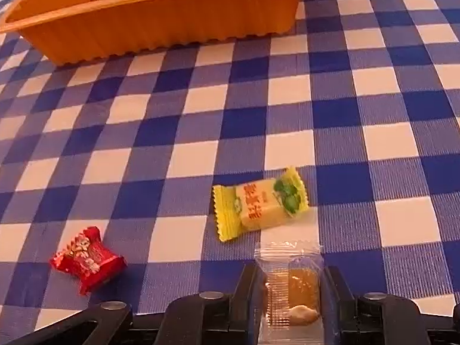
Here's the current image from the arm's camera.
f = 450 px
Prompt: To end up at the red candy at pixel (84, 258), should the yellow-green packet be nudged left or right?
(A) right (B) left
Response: B

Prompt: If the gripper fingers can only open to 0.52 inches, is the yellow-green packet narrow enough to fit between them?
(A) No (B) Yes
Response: A

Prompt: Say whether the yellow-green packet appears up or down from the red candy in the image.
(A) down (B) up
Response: B

